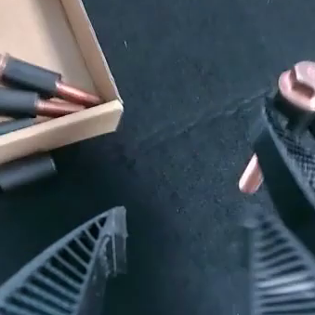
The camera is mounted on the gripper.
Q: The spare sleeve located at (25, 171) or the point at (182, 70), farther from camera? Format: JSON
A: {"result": "point at (182, 70)"}
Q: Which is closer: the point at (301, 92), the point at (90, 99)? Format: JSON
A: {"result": "point at (301, 92)"}
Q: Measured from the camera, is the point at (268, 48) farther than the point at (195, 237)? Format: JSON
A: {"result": true}
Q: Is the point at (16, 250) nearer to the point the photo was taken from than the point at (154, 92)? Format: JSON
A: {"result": true}
